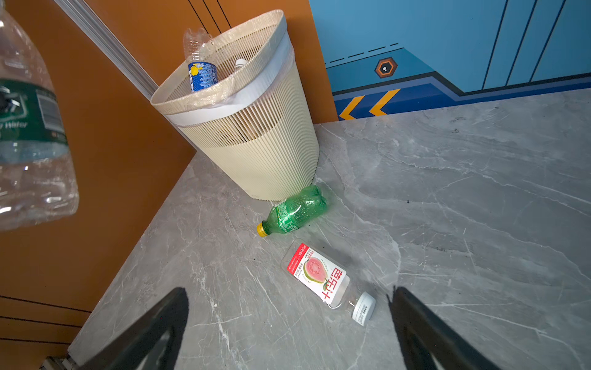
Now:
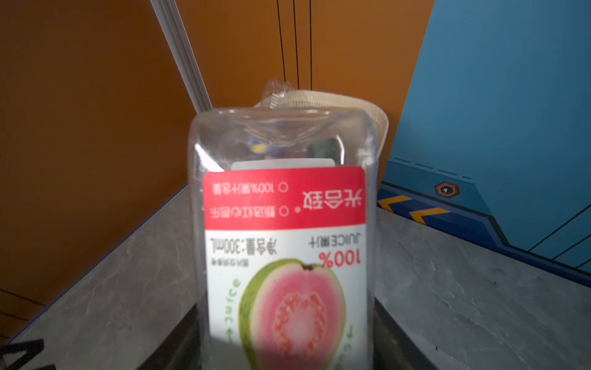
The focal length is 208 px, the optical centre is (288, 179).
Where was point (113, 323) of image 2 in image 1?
[142, 298]
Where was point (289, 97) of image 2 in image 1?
[211, 46]
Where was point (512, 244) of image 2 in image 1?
[466, 90]
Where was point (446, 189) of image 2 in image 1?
[384, 67]
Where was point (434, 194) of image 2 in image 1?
[378, 79]
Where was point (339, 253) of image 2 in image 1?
moved
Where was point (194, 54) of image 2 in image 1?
[136, 60]
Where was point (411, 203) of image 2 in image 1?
[365, 100]
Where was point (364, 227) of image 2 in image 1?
moved
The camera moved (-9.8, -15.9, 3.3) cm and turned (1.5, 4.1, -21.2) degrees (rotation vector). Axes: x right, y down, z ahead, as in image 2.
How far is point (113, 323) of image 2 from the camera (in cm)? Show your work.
In image 1: (142, 298)
Lens distortion: small, but non-square pixels can throw off triangulation
Depth by eye ≈ 44.9 cm
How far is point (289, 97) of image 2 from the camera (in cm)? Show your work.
In image 1: (211, 46)
Lens distortion: small, but non-square pixels can throw off triangulation
Depth by eye ≈ 43.2 cm
